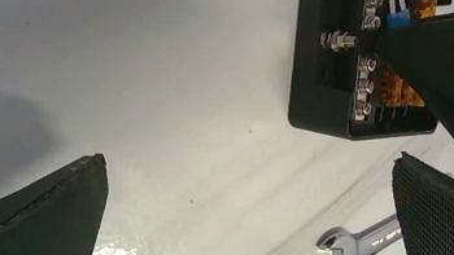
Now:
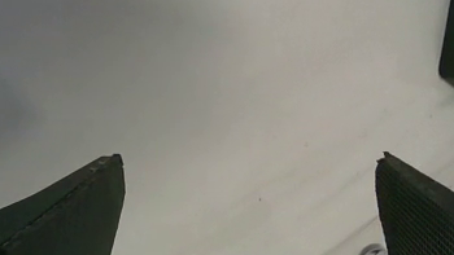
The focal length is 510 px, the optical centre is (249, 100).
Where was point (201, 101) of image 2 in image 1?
[104, 97]
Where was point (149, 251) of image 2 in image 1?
out of view
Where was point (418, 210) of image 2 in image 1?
on the gripper
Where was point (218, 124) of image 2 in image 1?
[129, 122]
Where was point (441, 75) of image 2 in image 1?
hidden
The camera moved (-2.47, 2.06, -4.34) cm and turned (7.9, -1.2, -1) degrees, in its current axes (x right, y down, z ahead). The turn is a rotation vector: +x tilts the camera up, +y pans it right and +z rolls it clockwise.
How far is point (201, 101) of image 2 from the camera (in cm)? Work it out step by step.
In image 1: (104, 97)
Lens distortion: small
Corrected for the turn = (104, 97) rotated by (-7.9, 1.2, 1) degrees = (114, 165)
Shift in x = 114 − 201 = -87 px
Pixels from centre = 114 − 249 = -135 px
Depth = (focal length × move right − pixels from centre × move ahead) ÷ shift = (510 × (-2.47) − (-135) × (-4.34)) ÷ (-87) = (-1259.7 − 585.9) ÷ (-87) = -1845.6 ÷ (-87) = 21.2 cm
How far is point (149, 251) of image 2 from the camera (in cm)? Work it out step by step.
In image 1: out of view, so can't triangulate
Depth ≈ 19.6 cm
